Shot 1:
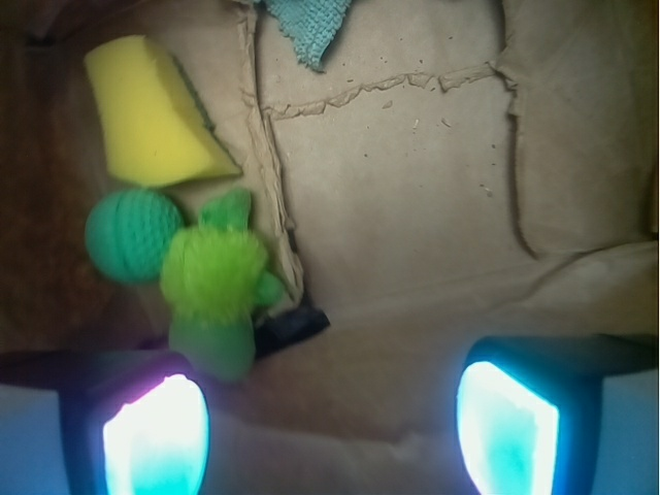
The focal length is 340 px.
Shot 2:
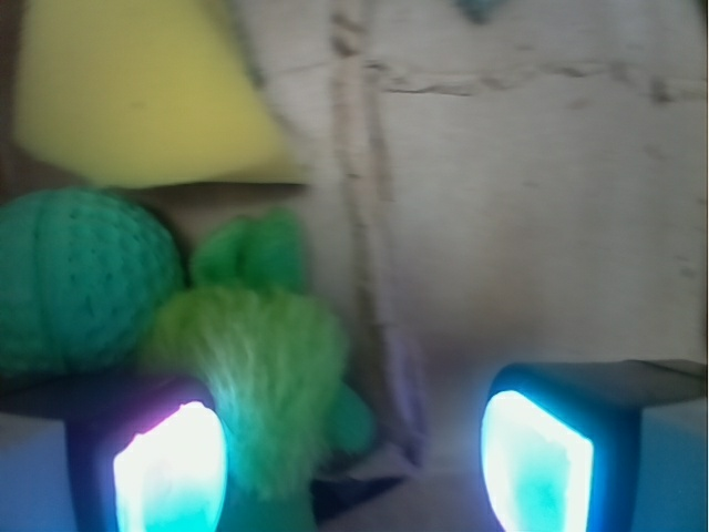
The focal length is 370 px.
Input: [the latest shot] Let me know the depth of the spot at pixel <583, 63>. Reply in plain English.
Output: The spot at pixel <583, 63> is at a depth of 0.101m.
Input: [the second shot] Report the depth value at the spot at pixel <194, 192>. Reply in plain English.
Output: The spot at pixel <194, 192> has a depth from the camera of 0.107m.
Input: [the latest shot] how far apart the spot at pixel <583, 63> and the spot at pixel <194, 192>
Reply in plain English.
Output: The actual distance between the spot at pixel <583, 63> and the spot at pixel <194, 192> is close to 0.122m.
